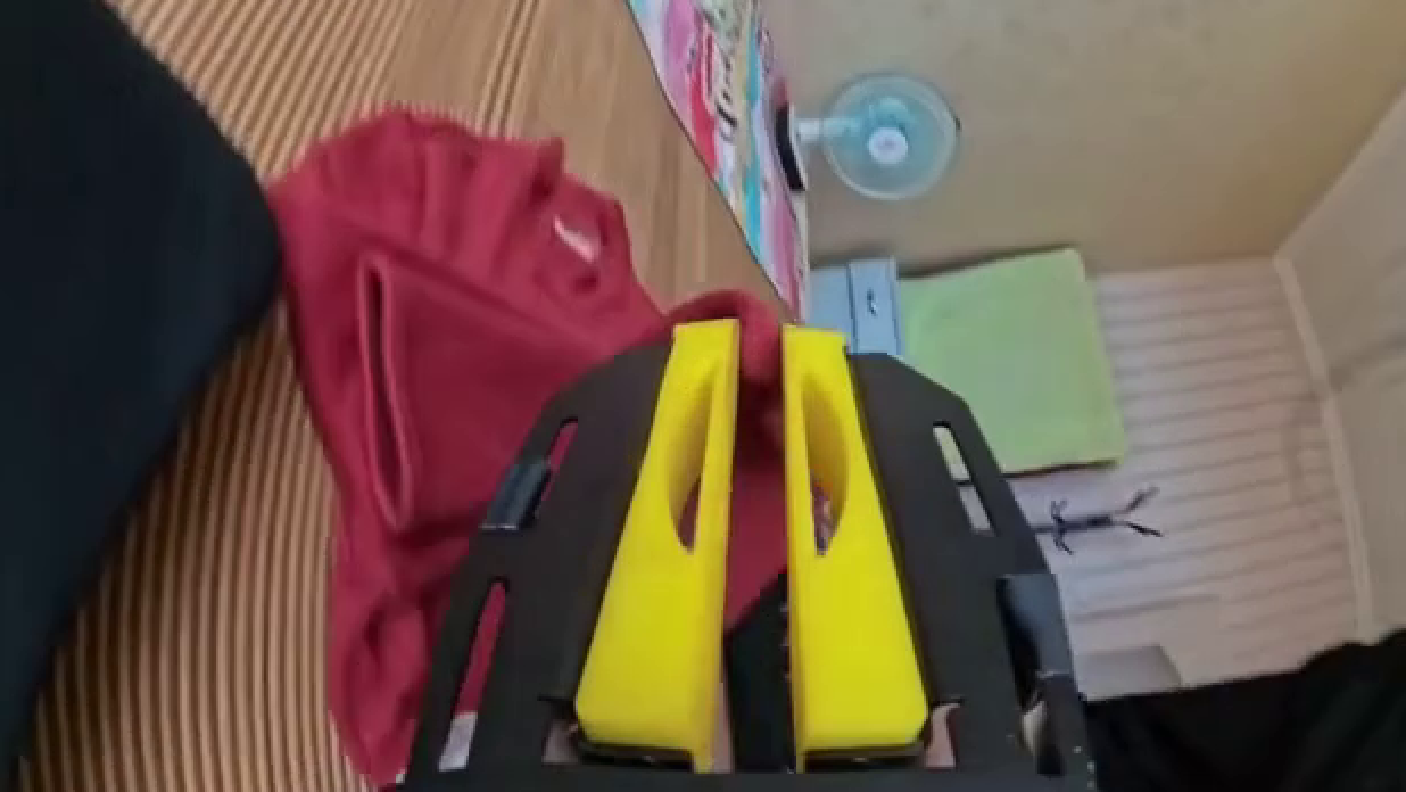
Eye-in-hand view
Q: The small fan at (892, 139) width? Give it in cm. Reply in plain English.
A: The real width of the small fan at (892, 139) is roughly 37.3 cm.
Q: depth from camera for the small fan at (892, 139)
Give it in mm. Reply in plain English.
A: Looking through the camera, the small fan at (892, 139) is about 1719 mm away.
